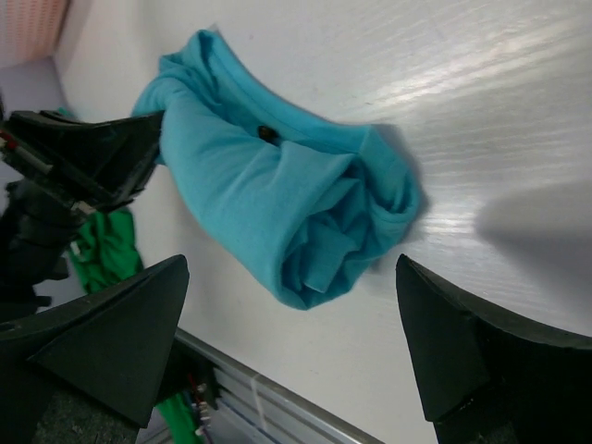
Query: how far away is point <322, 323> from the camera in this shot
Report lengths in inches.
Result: 10.1 inches
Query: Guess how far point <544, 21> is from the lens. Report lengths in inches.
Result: 4.6 inches
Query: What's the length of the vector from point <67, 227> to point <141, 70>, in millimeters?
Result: 177 millimeters
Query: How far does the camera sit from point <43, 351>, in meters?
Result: 0.068 meters
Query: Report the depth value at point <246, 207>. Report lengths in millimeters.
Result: 172 millimeters
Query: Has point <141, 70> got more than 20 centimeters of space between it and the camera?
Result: yes
